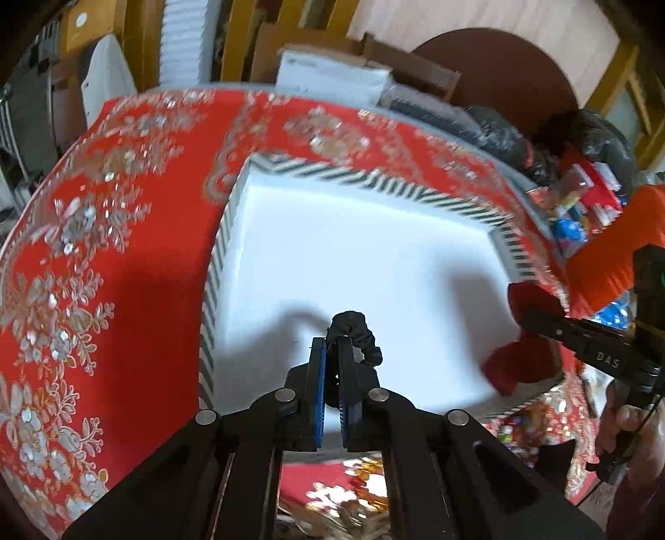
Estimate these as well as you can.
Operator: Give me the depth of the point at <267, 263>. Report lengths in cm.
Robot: It's about 18.9cm away.
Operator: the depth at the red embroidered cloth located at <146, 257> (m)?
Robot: It's 0.164m away.
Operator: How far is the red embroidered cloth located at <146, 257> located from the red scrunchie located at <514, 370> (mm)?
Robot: Looks like 332mm.
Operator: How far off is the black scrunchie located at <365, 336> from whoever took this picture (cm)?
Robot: I'd estimate 12.5cm.
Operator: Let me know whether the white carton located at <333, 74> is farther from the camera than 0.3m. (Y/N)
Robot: Y
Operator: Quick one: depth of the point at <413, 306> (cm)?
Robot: Somewhere near 20.7cm.
